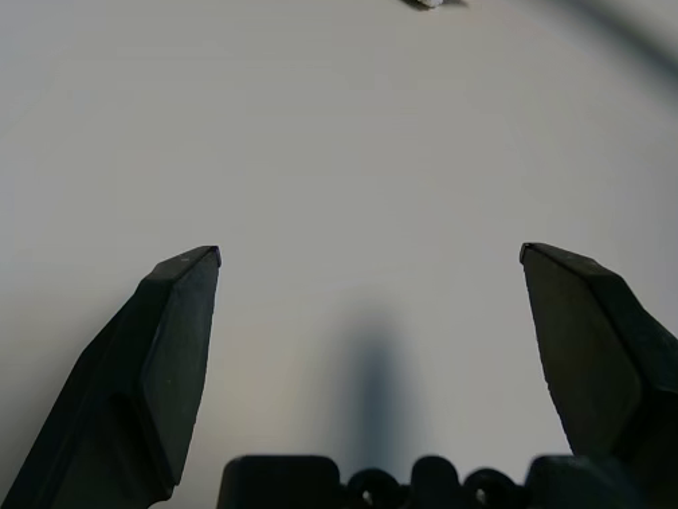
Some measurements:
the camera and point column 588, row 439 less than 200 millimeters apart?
Yes
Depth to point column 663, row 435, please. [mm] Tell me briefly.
Around 76 millimeters.
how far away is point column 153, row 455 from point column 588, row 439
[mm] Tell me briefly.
The distance is about 71 millimeters.
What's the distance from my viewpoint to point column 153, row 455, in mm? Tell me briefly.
About 82 millimeters.
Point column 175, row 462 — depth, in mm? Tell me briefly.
Somewhere near 87 millimeters.
